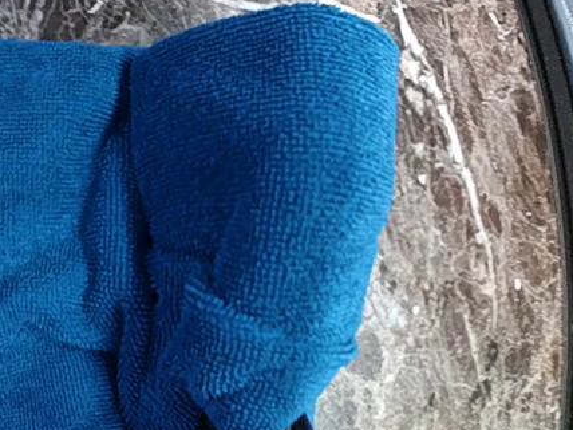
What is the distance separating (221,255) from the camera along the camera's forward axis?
0.262 feet

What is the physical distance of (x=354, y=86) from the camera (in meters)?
0.08

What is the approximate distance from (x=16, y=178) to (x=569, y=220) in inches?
9.64

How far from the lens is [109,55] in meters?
0.10

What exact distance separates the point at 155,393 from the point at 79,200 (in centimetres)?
4.6

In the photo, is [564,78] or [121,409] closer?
[121,409]

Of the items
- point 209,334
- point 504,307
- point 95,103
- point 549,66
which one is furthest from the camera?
point 549,66

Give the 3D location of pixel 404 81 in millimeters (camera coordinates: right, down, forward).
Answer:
(46, -51, 169)

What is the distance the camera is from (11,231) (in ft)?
0.29

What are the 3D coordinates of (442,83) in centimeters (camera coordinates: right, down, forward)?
(6.6, -5.3, 17.9)

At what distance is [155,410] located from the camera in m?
0.09

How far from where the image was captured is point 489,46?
0.20 metres

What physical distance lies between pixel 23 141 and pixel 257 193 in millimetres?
59

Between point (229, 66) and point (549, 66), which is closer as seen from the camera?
point (229, 66)

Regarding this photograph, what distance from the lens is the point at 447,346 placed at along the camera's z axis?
16.0 cm

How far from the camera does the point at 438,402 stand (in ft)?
0.51

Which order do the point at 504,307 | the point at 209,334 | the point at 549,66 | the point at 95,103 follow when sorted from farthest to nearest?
the point at 549,66
the point at 504,307
the point at 95,103
the point at 209,334

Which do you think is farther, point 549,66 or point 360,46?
point 549,66

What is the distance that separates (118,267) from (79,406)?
3.4 cm

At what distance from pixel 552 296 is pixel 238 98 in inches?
7.58

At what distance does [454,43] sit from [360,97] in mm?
138

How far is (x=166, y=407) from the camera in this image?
0.08m

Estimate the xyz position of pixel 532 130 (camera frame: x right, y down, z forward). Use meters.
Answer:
(0.125, -0.040, 0.207)
